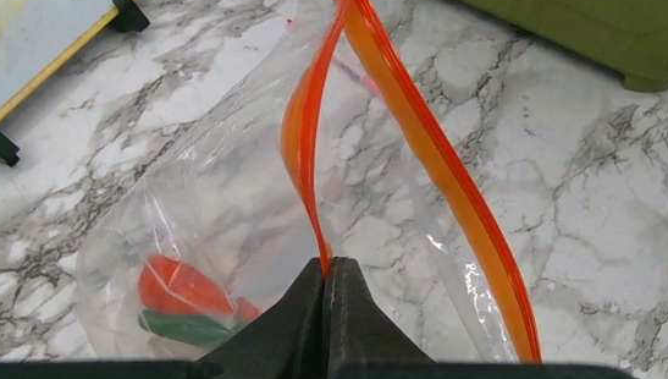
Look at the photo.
Find the distance between pixel (567, 108) and the camera. (Unit: millimeters) -> Maybe 443 mm.
Looking at this photo, what's the depth of pixel (602, 192), in millimeters? -> It's roughly 403 mm from the lens.
Which of pixel (216, 22) and pixel (336, 234) is at the greater distance from the camera? -> Pixel (216, 22) is the more distant one.
Distance from camera to pixel (204, 219): does it exceed 700 mm? Yes or no? -> No
Distance from pixel (635, 148) to pixel (448, 264), in millimeters? -> 199 mm or so.
what is distance of pixel (635, 148) to the camera
(Unit: millimeters) -> Maybe 427 mm.
I'd like the distance from the camera to pixel (448, 264). (Unit: millimeters) -> It's about 367 mm away.
Judging from the image, how far is pixel (567, 108) from pixel (216, 22), in millimeters? -> Close to 311 mm.
